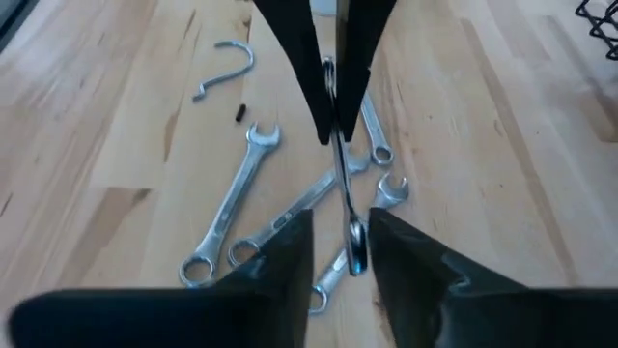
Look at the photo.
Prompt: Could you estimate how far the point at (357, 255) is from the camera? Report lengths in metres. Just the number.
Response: 0.101

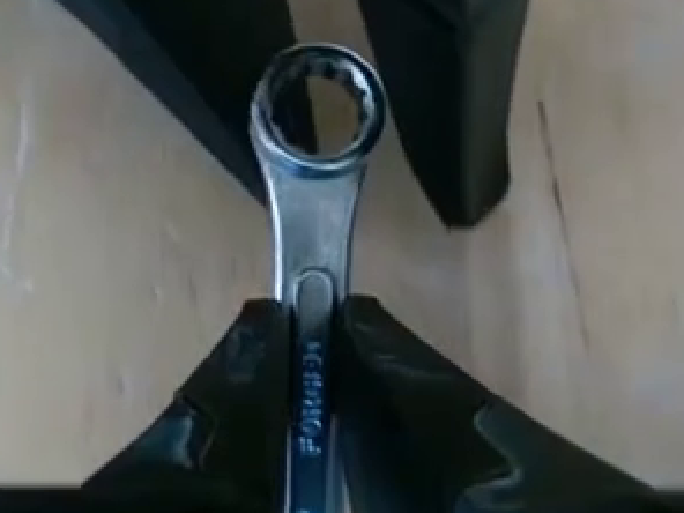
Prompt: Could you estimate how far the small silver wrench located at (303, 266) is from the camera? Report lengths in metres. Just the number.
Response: 0.104

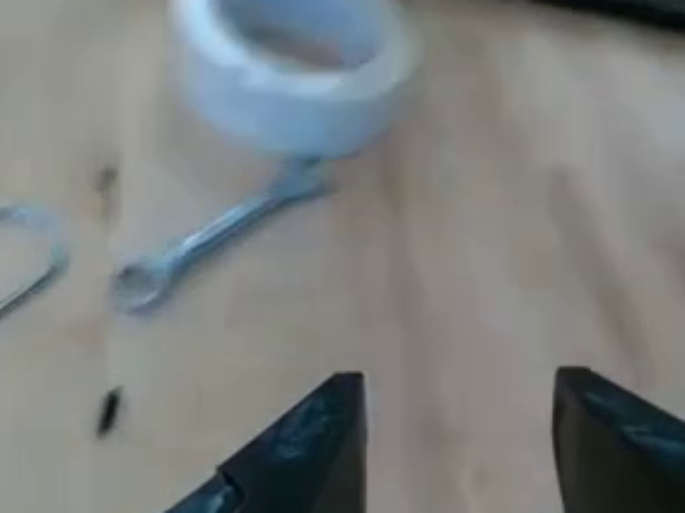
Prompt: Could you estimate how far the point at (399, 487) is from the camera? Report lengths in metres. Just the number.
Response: 0.279

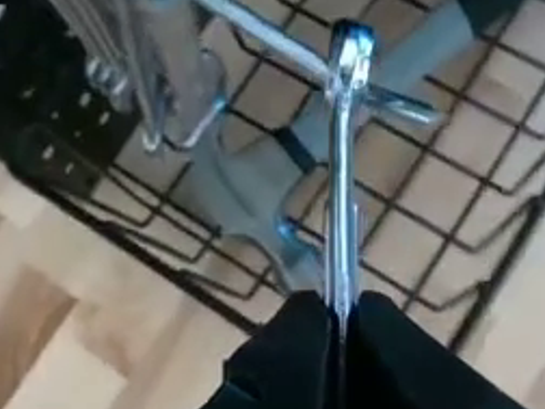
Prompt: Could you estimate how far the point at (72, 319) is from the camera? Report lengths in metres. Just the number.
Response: 0.349

